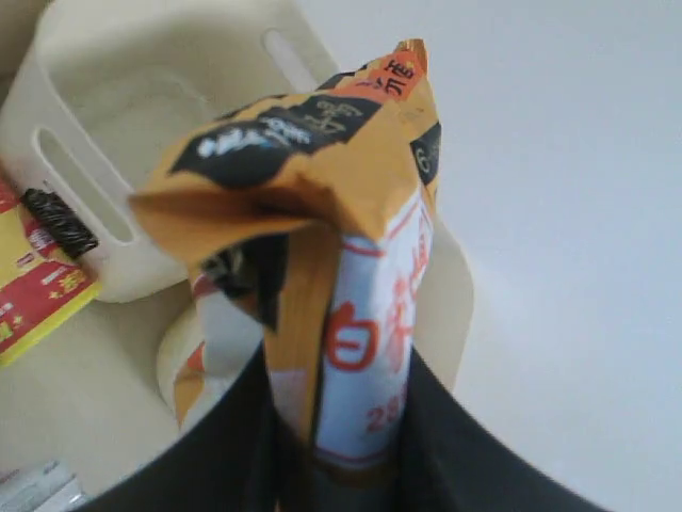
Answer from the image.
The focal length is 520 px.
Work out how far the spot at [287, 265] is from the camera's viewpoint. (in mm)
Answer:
About 78 mm.
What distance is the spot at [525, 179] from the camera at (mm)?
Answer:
Close to 434 mm.
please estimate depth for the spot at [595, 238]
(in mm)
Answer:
Somewhere near 433 mm.
